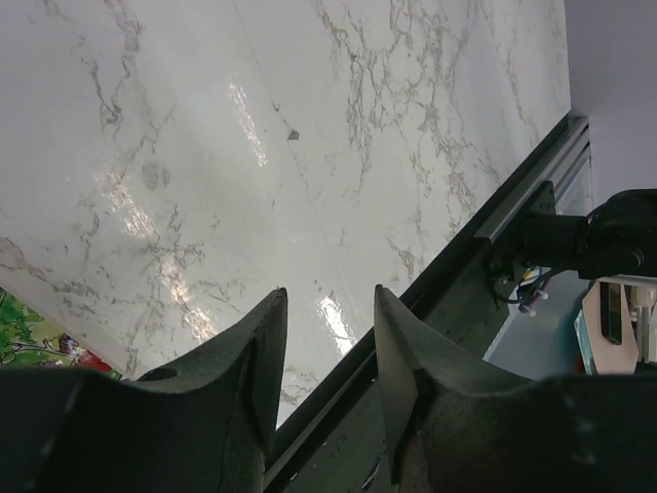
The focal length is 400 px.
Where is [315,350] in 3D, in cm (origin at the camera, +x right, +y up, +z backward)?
(-1.2, -6.8, -26.8)

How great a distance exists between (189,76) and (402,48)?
177 millimetres

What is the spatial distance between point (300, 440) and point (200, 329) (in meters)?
0.118

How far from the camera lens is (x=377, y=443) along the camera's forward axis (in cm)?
31.6

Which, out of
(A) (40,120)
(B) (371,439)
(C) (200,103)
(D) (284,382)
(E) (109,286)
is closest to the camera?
(A) (40,120)

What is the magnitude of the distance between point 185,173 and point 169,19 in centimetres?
6.9

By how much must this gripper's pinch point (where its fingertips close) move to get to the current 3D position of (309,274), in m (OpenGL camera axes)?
(-0.014, 0.002, -0.108)

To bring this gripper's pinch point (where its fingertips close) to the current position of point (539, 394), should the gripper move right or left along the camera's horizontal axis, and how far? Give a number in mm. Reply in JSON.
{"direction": "right", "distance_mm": 20}

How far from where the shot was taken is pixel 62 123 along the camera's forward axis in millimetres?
157

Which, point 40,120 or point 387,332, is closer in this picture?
point 387,332

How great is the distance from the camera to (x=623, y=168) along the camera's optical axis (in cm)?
66.0

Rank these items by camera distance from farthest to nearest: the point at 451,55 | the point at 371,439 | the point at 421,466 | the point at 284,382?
the point at 451,55, the point at 371,439, the point at 284,382, the point at 421,466

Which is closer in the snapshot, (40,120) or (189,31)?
(40,120)

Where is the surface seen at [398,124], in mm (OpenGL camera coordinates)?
(49, 94, -306)

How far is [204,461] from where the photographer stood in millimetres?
60

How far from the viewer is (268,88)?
222mm

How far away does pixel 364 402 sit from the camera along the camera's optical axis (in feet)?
1.009

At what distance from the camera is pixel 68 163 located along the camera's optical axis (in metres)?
0.160

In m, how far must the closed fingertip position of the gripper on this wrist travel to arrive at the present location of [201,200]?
0.093

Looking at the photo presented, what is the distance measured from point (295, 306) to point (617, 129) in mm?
650

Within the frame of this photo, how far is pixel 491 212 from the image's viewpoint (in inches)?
18.25

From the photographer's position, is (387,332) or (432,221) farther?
(432,221)

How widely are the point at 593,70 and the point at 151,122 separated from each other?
669 millimetres

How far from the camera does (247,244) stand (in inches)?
8.77

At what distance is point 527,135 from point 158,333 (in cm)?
46.6

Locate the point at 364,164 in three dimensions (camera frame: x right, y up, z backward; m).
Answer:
(0.022, 0.059, -0.284)

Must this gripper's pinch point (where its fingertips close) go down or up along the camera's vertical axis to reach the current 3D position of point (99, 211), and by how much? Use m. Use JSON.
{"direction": "up", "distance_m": 0.034}
